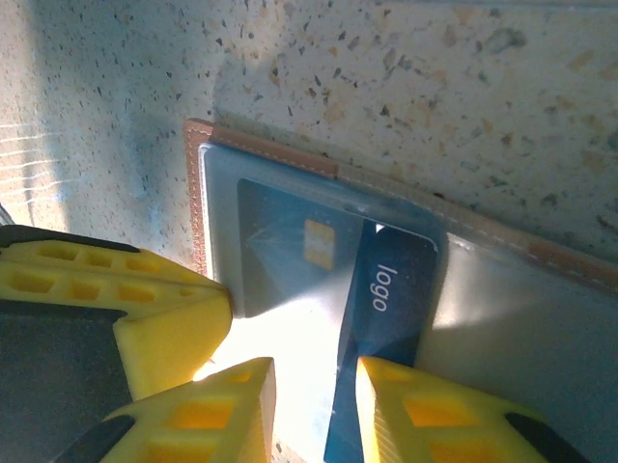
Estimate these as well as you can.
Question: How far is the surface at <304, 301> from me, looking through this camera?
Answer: About 0.103 metres from the camera.

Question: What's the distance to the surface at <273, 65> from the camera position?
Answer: It's 0.093 metres away.

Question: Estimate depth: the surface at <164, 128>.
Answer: It's roughly 0.139 metres from the lens.

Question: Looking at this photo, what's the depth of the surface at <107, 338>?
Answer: Estimated at 0.086 metres.

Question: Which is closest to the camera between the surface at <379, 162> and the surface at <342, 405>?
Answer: The surface at <379, 162>, I think.

